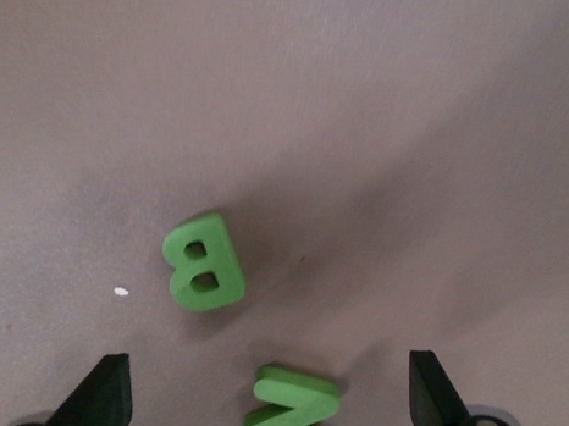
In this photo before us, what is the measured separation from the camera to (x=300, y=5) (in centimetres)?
15.0

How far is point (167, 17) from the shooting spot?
0.153 meters

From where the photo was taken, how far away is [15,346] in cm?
18.4

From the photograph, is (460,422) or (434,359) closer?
(460,422)

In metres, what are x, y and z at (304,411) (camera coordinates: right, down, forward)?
(0.008, 0.073, 0.177)

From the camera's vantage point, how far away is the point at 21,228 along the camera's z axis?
0.173m

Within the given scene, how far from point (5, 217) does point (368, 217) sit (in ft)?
0.425

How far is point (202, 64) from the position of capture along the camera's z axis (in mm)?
156

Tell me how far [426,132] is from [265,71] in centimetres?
5.8

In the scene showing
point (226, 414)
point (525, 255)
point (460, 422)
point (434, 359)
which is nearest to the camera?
point (460, 422)

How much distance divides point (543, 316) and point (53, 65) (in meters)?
0.194

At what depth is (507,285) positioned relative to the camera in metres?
0.168

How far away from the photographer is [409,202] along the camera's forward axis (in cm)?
16.3

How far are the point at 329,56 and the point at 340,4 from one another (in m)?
0.017

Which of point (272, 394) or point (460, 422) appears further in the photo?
point (272, 394)

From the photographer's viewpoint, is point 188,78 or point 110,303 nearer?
point 188,78

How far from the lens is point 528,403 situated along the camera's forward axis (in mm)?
178

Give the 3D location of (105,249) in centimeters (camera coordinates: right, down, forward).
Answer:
(-6.4, 1.3, 17.3)

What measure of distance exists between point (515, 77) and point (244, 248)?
0.358 ft

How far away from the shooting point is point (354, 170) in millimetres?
161

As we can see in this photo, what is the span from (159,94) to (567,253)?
15.3 centimetres

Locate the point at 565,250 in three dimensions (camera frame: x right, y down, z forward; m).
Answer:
(0.100, 0.013, 0.164)

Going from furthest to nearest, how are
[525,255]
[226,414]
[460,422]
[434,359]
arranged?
[226,414] → [525,255] → [434,359] → [460,422]
